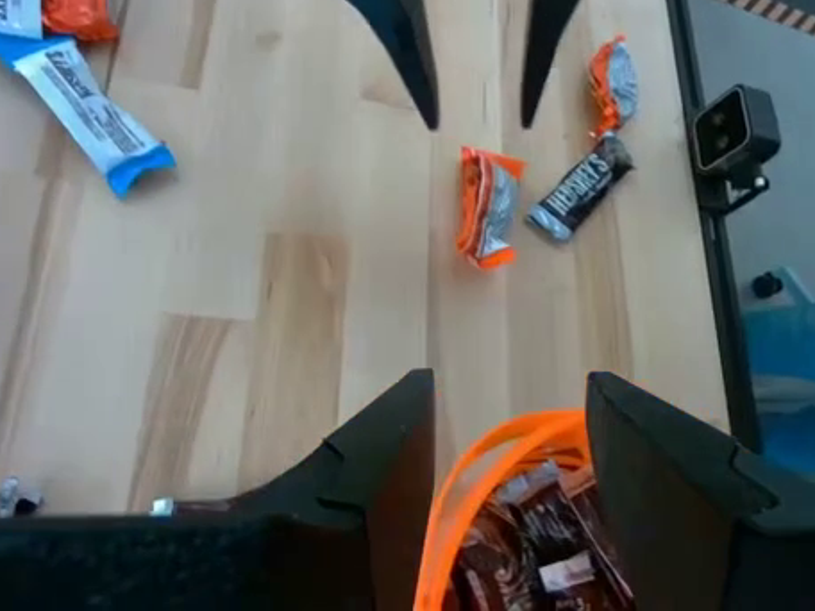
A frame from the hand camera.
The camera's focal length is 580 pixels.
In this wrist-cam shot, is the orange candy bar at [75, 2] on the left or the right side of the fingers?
left
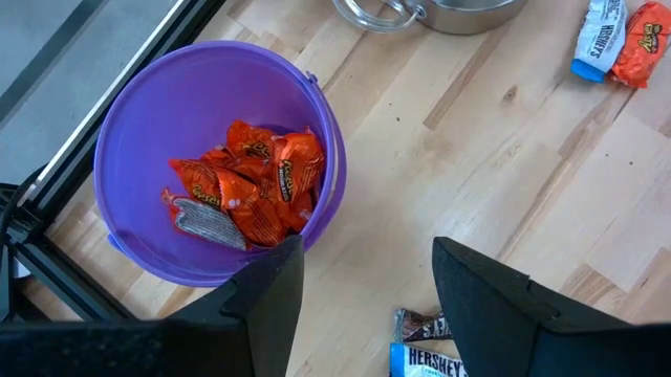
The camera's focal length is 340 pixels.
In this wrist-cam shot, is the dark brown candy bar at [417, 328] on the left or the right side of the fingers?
right
